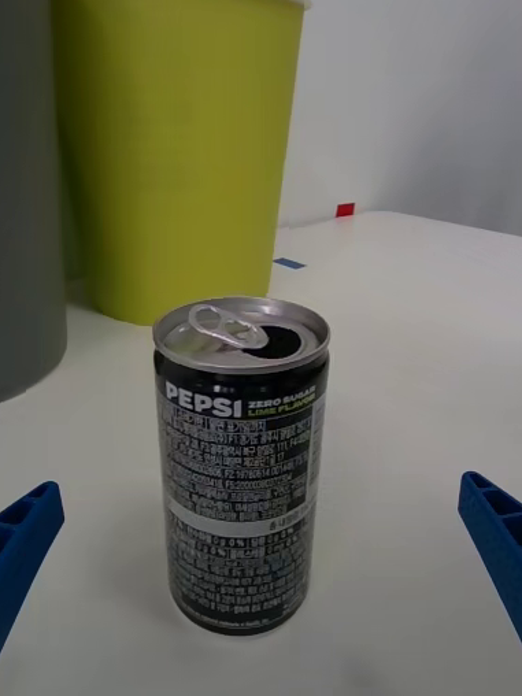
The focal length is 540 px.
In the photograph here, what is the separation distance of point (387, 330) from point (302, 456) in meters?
0.279

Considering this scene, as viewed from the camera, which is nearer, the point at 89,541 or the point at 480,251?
the point at 89,541

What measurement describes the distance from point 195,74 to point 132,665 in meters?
0.314

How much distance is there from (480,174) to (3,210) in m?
0.988

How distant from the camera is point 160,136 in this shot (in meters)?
0.347

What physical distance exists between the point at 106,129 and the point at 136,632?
297 mm

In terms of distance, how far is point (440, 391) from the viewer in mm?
334

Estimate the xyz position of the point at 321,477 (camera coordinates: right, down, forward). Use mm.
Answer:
(29, 62, 258)

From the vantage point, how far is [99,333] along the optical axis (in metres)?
0.404

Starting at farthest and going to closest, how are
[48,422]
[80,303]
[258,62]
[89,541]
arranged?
[80,303]
[258,62]
[48,422]
[89,541]

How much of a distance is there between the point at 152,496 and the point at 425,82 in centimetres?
80.0

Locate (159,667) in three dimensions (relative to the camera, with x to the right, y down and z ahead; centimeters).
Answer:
(-3.2, 10.1, 17.1)

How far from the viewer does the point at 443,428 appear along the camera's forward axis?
0.298 meters

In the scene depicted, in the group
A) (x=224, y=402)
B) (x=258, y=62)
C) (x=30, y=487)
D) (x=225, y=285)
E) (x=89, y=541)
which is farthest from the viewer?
(x=225, y=285)

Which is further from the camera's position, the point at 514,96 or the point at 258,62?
the point at 514,96

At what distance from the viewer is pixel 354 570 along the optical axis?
0.682ft

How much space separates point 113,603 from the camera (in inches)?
7.59

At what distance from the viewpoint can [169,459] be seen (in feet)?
0.528

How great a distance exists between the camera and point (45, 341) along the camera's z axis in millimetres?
336

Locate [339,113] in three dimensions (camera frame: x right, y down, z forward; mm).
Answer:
(104, -312, 706)

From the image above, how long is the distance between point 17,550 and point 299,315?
0.100 m

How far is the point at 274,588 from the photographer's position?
17.4 centimetres
